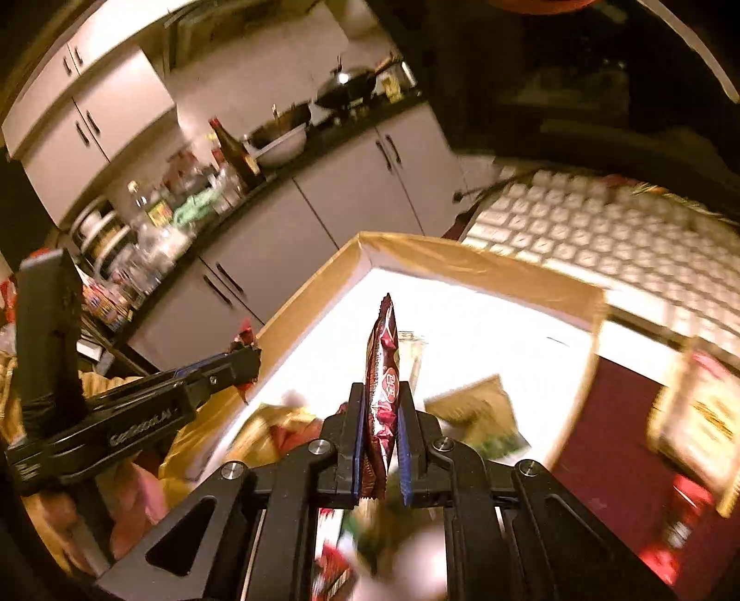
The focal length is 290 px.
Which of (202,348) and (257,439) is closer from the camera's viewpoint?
(257,439)

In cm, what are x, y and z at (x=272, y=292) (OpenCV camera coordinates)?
(-34.3, -8.5, 90.6)

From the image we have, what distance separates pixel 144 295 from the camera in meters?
0.664

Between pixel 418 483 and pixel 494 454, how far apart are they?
0.242 ft

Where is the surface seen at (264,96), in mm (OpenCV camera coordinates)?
(-524, -1044, 971)

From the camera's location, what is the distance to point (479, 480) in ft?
0.203

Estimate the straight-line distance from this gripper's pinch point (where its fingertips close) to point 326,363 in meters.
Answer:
0.119

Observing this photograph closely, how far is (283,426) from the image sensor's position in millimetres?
178

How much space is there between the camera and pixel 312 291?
261 mm

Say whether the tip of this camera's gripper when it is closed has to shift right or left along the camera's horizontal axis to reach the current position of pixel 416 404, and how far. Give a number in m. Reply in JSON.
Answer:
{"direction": "right", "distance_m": 0.026}

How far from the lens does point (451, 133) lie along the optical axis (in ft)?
0.901

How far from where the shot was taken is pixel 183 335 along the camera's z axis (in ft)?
2.507

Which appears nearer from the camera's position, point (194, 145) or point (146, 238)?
point (146, 238)

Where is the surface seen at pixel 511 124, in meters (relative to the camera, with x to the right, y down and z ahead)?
(0.134, -0.192, 0.212)

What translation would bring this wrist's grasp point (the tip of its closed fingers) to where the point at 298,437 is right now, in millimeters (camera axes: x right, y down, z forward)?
(-51, 41, 40)

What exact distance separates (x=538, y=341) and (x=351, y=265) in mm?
185

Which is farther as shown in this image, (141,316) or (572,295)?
(141,316)

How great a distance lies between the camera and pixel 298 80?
1013 millimetres

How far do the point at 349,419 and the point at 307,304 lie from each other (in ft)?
0.613

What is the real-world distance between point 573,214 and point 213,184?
1.069m

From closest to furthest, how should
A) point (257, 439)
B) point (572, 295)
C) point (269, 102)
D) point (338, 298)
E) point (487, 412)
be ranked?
point (487, 412) → point (572, 295) → point (257, 439) → point (338, 298) → point (269, 102)

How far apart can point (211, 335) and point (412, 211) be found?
0.904 metres

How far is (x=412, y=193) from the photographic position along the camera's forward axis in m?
1.091

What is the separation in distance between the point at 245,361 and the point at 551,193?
0.277 m

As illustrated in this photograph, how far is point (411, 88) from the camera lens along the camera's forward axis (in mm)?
1189

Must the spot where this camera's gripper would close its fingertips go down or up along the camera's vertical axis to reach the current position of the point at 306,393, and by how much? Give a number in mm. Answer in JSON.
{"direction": "down", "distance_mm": 26}

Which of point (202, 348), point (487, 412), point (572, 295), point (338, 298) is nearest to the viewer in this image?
point (487, 412)
